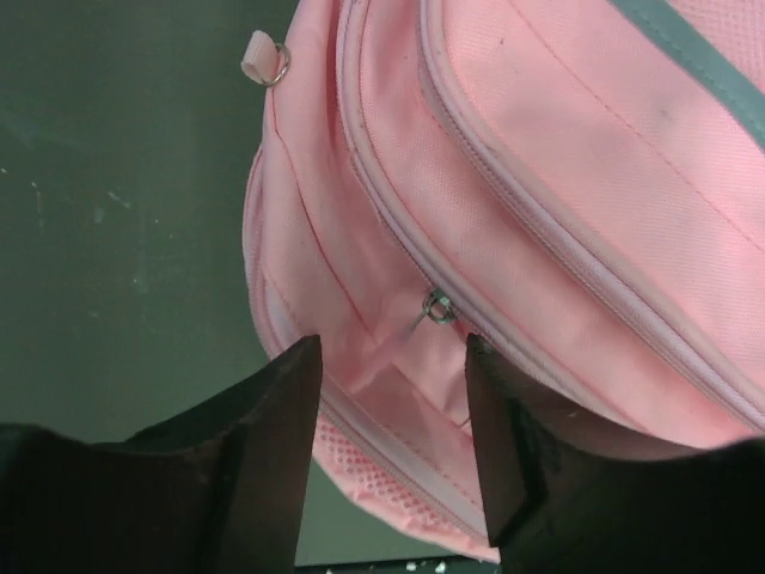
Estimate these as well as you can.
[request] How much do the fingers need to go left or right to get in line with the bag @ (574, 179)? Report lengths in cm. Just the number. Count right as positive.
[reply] +6.0
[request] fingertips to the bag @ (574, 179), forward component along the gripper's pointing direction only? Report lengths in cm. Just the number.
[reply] 4.6
